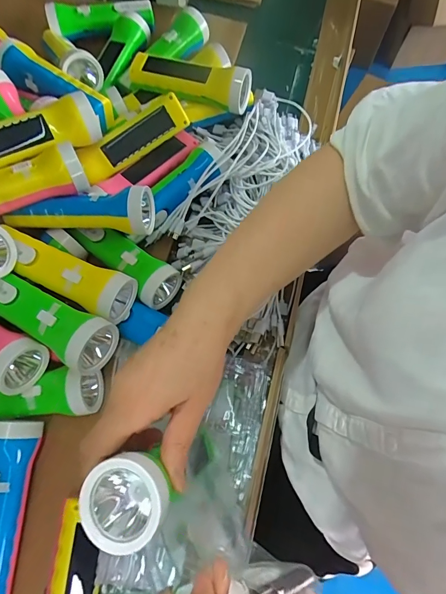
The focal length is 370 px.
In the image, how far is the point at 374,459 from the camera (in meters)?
0.283

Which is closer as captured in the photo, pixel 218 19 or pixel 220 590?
pixel 220 590

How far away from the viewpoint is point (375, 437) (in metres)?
0.279

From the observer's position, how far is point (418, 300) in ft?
0.794

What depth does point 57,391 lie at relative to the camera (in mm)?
376

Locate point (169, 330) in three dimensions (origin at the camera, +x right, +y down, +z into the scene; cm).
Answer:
(-4.1, 2.5, 28.2)

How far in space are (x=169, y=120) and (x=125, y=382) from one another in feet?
1.097

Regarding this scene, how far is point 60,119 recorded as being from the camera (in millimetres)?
400

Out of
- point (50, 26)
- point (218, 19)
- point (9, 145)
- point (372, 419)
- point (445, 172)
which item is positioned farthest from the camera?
point (218, 19)

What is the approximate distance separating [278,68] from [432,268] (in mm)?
614

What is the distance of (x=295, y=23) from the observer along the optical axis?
0.618 meters

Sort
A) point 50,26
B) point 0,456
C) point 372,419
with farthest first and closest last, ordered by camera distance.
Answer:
point 50,26
point 0,456
point 372,419

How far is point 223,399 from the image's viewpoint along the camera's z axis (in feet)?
1.385

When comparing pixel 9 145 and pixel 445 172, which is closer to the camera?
pixel 445 172

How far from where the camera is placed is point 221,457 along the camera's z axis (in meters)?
0.402

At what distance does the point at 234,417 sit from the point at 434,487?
0.221 metres

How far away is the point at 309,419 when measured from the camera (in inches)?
16.64

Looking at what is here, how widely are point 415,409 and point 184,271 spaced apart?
26.9 centimetres

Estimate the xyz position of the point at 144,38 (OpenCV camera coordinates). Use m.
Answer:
(-0.122, -0.399, 0.574)

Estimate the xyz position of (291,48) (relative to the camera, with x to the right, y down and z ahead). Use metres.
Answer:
(0.118, -0.427, 0.641)

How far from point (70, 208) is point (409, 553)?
42.1 cm

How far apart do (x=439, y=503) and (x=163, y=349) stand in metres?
0.200
